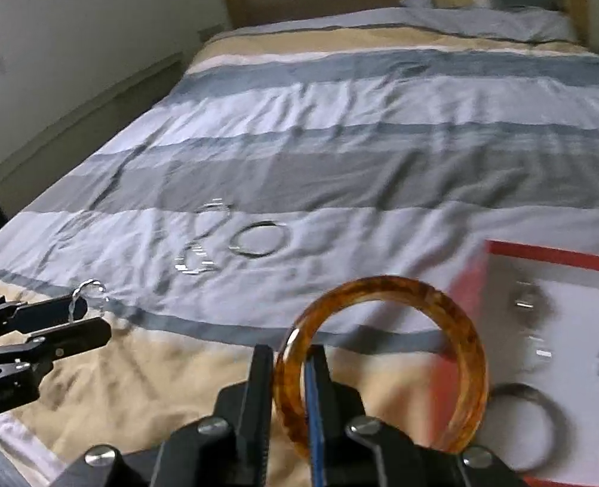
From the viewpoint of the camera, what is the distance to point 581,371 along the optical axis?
0.220m

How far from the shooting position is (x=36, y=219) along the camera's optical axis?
27.17 inches

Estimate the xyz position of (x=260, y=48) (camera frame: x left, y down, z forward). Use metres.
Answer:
(0.157, -0.808, 1.359)

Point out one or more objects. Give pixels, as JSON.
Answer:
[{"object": "dark bangle", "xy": [531, 428]}, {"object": "amber bangle", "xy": [459, 335]}, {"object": "hoop", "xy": [83, 297]}]

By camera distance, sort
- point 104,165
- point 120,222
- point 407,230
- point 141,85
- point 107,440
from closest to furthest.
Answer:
1. point 107,440
2. point 407,230
3. point 120,222
4. point 104,165
5. point 141,85

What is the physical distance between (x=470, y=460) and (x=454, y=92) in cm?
81.0

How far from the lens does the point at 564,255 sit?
27.2 cm

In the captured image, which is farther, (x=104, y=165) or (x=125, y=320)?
(x=104, y=165)

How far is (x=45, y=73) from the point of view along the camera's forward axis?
1211 mm

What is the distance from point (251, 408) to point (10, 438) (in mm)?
395

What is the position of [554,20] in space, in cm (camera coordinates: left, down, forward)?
(-104.3, -92.2, 101.4)

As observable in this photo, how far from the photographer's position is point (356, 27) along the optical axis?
4.197 ft

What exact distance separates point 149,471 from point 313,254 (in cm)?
34.1

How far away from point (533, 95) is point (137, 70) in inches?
74.19

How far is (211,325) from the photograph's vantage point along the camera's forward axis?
0.354m

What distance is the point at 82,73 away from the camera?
4.599ft

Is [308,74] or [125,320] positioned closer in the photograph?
[125,320]

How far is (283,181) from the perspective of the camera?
0.533 meters
